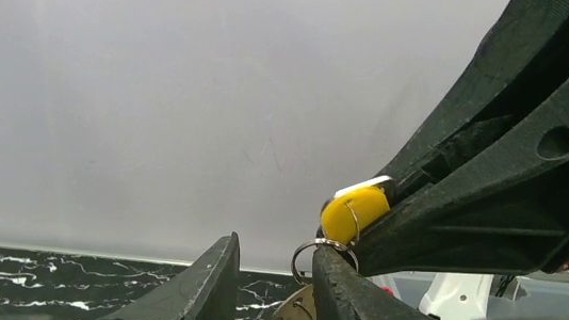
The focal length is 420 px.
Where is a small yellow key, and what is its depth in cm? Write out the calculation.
Location: (366, 201)
Edge pixels: (324, 235), (381, 188)
Size in pixels = sqrt((381 - 324)^2 + (235 - 188)^2) = 74 px
True size: about 2.3 cm
Distance from the camera = focal length * true size / size in pixels = 420 * 2.3 / 74 = 13.1 cm
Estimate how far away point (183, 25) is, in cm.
55.8
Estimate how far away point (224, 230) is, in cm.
73.9
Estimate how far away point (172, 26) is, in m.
0.56
